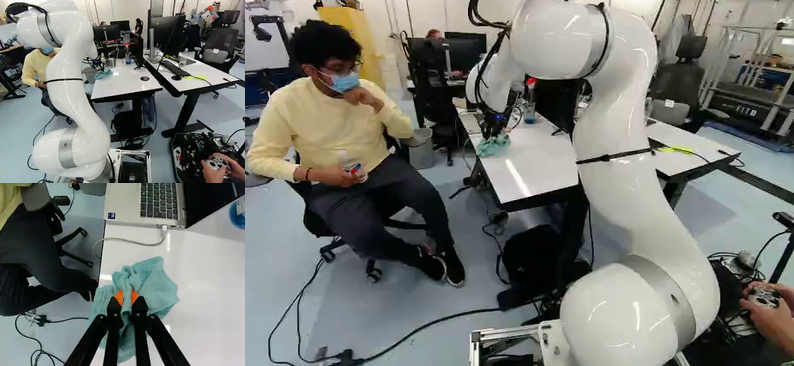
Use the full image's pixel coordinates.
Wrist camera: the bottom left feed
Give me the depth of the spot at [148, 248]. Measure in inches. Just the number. 9.5
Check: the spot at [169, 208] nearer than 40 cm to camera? Yep
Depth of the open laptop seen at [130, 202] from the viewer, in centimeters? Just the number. 24.5
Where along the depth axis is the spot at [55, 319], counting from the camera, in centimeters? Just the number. 92.8
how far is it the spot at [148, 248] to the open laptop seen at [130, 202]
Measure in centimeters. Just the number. 13.5
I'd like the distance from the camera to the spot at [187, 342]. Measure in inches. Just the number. 8.4
